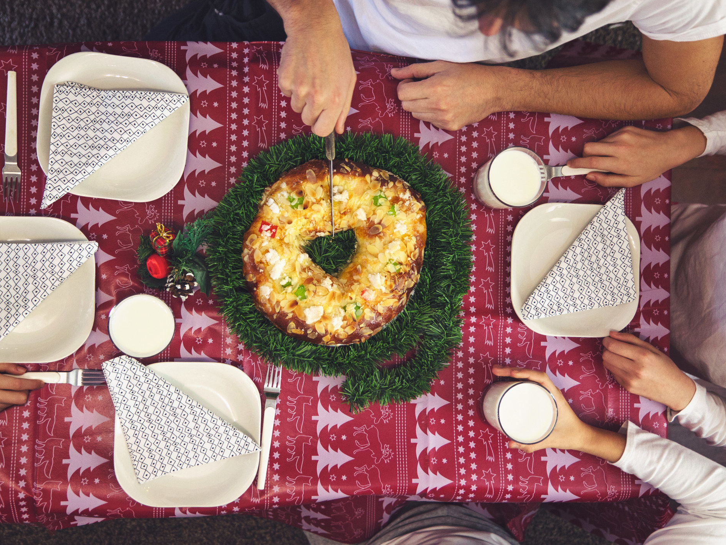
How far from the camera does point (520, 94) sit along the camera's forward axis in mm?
953

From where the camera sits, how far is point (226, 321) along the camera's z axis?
2.91 ft

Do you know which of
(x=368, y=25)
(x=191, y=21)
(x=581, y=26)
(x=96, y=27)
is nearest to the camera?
(x=581, y=26)

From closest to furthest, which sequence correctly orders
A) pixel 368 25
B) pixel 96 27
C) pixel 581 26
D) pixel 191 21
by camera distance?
pixel 581 26 < pixel 368 25 < pixel 191 21 < pixel 96 27

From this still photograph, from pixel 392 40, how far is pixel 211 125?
429 millimetres

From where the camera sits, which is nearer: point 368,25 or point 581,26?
point 581,26

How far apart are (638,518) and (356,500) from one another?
684 millimetres

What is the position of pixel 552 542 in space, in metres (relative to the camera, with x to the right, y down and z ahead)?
(0.75, 1.08, 1.78)

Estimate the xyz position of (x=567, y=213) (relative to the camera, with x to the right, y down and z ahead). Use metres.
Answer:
(0.44, -0.13, 0.96)

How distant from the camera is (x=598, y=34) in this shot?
5.92ft

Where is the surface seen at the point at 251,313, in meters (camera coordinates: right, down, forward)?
(-0.22, 0.08, 0.86)

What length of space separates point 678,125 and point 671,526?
976mm

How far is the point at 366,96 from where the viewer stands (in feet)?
3.06

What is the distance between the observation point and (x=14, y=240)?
842mm

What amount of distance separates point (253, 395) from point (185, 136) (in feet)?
1.78

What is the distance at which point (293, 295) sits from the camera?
0.81 m

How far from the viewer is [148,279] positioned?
33.2 inches

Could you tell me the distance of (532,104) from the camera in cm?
96

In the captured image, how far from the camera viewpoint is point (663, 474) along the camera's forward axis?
0.96 m

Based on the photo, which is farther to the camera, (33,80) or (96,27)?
(96,27)

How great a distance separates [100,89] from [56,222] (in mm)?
278

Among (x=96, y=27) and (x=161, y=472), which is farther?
(x=96, y=27)

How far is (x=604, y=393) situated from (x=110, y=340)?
3.47 ft
